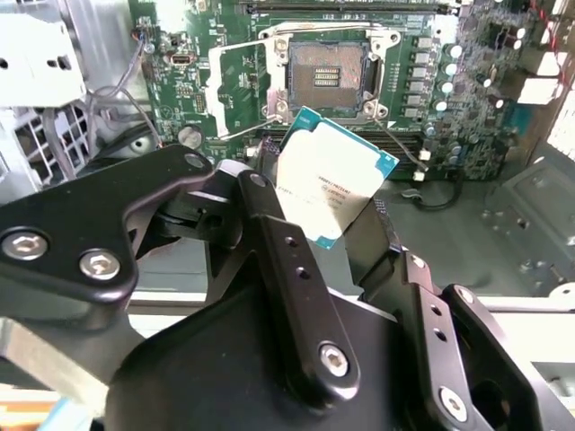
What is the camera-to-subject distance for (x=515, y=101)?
0.277 m

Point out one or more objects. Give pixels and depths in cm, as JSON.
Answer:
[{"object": "cpu cover", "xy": [234, 81], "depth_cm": 27.8}]

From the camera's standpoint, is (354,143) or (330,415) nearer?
(330,415)

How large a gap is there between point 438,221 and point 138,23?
27.1 cm

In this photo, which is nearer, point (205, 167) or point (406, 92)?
point (205, 167)

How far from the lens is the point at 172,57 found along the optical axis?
264mm

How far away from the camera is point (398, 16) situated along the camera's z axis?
0.815 ft

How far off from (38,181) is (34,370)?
0.234 m

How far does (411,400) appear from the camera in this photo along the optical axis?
0.070 metres

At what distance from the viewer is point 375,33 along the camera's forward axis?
0.255 meters

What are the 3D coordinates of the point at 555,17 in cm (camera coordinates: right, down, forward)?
(17.9, -13.1, 23.5)

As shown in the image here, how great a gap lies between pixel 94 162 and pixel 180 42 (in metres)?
0.153

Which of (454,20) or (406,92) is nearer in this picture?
(454,20)

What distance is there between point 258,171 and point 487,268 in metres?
0.185

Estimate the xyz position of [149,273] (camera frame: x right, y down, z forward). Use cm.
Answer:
(-8.7, 3.8, 22.4)

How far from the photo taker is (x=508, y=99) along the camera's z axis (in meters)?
0.275

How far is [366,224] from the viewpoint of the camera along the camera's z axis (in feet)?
0.488

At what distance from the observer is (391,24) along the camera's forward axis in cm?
25.2
